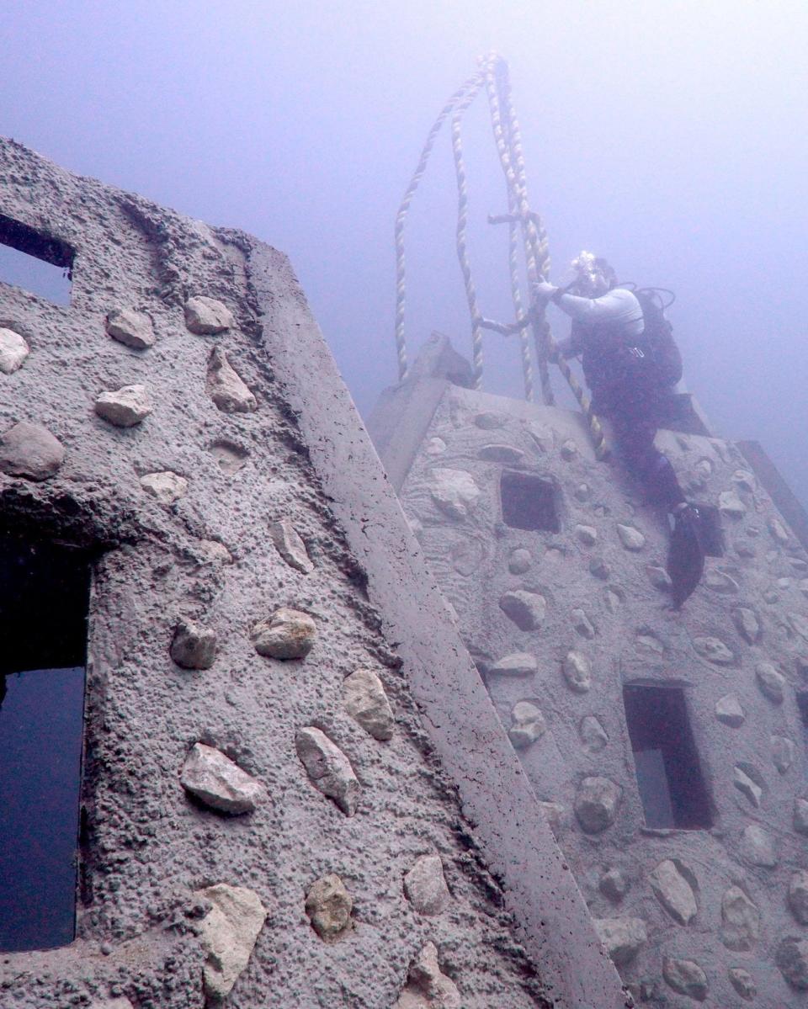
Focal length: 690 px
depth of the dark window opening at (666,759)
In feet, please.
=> ~10.5 ft
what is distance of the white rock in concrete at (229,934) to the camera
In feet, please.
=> ~3.6 ft
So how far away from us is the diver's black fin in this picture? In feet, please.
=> ~11.0 ft
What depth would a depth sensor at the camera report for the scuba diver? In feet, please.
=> ~12.9 ft
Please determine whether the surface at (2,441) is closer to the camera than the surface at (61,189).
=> yes
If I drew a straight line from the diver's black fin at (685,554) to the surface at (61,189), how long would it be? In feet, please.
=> ~9.7 ft
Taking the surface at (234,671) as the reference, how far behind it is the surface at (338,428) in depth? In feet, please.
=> ~1.2 ft
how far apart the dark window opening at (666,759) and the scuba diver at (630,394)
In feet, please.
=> ~6.4 ft
